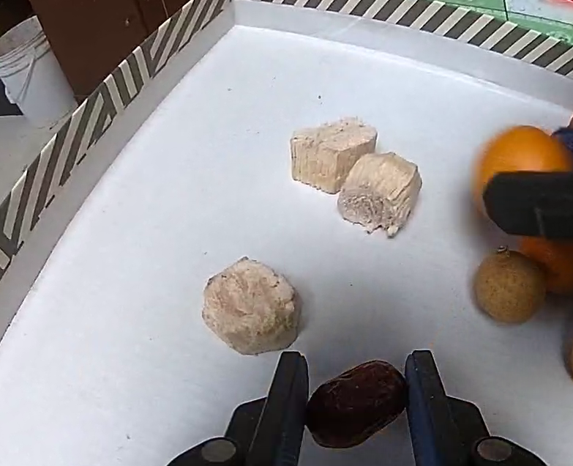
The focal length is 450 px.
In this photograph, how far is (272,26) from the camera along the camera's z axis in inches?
9.17

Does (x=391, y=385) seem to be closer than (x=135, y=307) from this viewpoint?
Yes

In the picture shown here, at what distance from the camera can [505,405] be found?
120 mm

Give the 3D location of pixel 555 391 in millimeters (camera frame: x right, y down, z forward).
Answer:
(85, 51, 119)

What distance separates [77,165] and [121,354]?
0.244 feet

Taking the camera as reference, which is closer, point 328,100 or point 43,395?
point 43,395

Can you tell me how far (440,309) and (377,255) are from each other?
29 mm

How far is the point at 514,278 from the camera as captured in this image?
12.7cm

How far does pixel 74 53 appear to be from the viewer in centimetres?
133.1

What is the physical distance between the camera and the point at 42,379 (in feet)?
0.45

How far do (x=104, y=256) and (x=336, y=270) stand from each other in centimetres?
8.7

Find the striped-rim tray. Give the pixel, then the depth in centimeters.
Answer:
(33, 200), 14.5 centimeters

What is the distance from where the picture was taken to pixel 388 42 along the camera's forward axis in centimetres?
21.1

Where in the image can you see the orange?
(523, 167)

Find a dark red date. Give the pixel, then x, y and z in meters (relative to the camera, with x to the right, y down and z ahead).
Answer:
[355,403], at (0.016, 0.043, 0.107)

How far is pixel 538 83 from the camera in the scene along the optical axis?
187 mm

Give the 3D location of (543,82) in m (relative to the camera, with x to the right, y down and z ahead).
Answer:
(0.122, -0.075, 0.185)

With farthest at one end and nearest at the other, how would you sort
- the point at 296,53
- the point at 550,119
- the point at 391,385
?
the point at 296,53
the point at 550,119
the point at 391,385

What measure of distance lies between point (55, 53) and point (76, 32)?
15.8cm

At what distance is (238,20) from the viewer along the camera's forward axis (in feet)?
0.77
